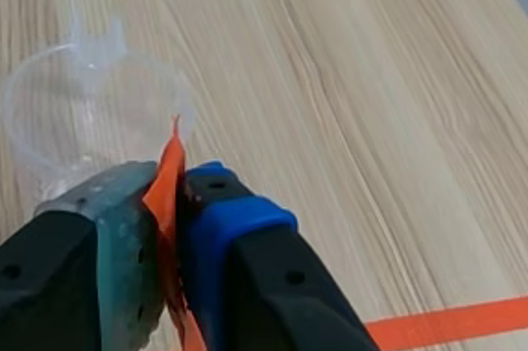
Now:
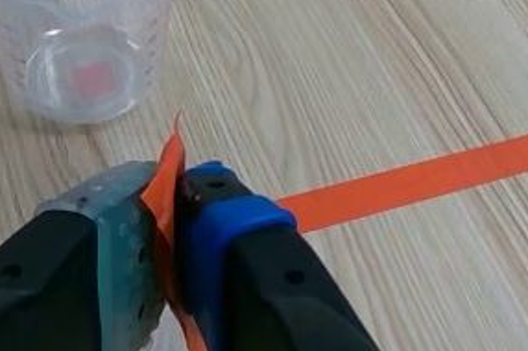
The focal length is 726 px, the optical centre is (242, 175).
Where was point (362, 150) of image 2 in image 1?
hidden
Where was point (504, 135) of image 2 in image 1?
[443, 305]
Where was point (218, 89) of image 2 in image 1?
hidden
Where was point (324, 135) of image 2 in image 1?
hidden
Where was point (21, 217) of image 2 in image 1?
hidden
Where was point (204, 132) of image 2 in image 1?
hidden
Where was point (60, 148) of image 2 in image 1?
hidden
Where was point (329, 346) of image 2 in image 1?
on the gripper
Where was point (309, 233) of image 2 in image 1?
out of view
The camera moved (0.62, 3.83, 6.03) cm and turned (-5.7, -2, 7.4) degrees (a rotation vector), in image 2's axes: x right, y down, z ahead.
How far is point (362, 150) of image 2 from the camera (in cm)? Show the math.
In image 1: hidden, so can't triangulate
Depth ≈ 35.7 cm
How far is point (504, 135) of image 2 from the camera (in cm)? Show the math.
In image 1: (443, 305)
Lens distortion: small
Without the rotation = (443, 305) rotated by (5.7, 2, -7.4) degrees = (479, 204)
Parallax in y = 204 - 135 = 69 px
Pixels from centre = 204 - 175 = 29 px
Depth = (focal length * move down - pixels from centre * move ahead) / parallax = (726 * 3.83 - 29 * 6.03) / 69 = (2780.58 - 174.87) / 69 = 2605.71 / 69 = 37.8 cm
